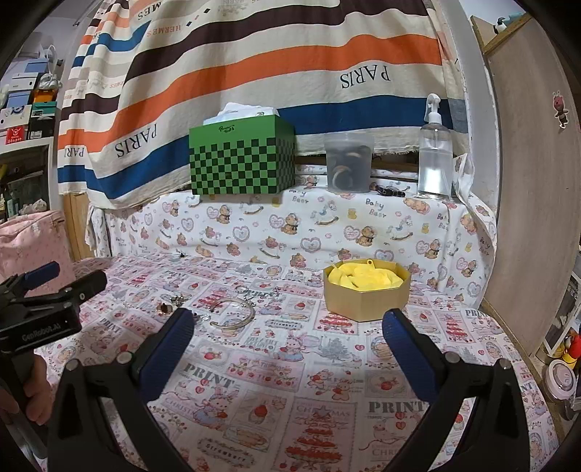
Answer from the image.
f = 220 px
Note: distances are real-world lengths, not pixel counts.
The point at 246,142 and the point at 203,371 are thirty-three centimetres apart.
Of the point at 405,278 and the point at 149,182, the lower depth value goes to the point at 405,278.
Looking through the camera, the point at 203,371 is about eighteen centimetres away.
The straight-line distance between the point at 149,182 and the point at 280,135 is thirty-two centimetres.
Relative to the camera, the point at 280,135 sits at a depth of thirty-four centimetres.
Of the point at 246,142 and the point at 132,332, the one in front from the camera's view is the point at 132,332.
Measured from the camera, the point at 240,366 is nineteen centimetres away.
